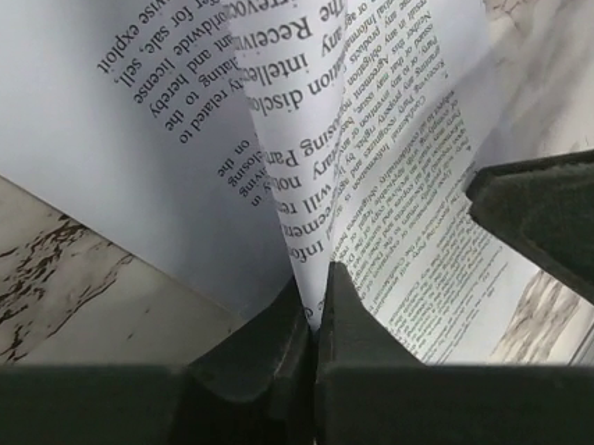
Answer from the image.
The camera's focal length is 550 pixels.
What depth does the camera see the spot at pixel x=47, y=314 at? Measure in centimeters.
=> 10.6 centimeters
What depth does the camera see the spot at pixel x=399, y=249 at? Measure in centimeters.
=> 18.1 centimeters
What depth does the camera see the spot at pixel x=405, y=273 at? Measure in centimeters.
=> 18.9 centimeters
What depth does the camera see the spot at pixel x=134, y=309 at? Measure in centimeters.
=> 11.9 centimeters
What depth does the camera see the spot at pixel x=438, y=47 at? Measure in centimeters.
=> 16.0 centimeters
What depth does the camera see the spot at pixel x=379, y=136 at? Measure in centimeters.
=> 15.5 centimeters
